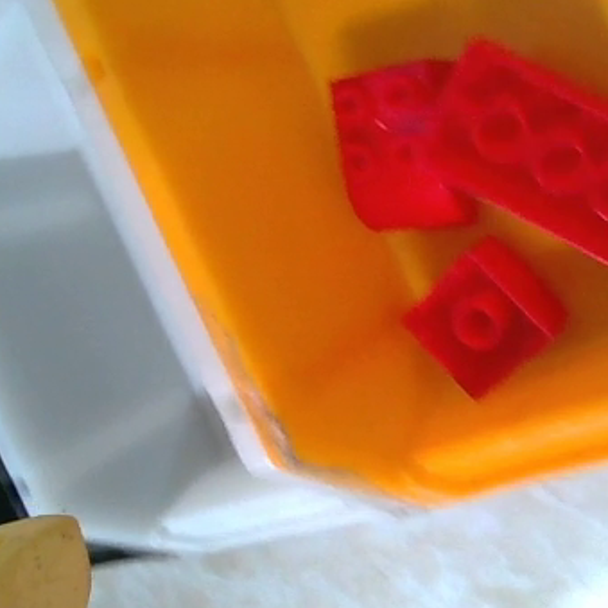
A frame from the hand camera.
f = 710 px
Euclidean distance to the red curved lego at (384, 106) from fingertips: 127 mm.
